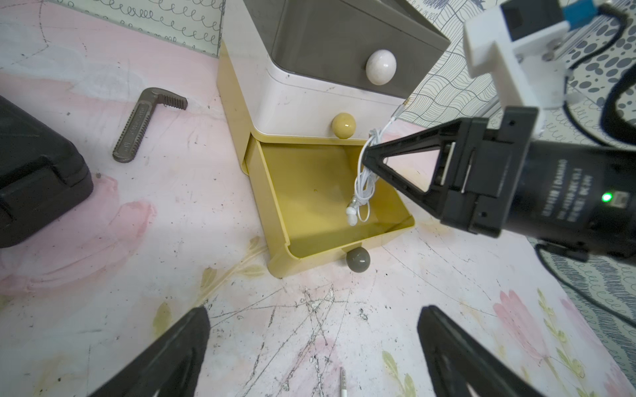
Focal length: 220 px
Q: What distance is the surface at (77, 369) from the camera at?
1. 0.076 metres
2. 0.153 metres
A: 2. 0.153 metres
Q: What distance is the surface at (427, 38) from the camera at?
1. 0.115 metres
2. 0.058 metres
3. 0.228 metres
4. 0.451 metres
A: 3. 0.228 metres
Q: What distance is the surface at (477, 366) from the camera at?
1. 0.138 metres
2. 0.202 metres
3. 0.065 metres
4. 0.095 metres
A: 3. 0.065 metres
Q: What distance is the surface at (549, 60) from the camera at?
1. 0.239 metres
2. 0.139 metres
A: 2. 0.139 metres
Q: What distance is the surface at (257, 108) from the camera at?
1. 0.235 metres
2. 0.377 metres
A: 1. 0.235 metres
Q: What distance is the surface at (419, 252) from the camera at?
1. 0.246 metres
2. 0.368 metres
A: 2. 0.368 metres
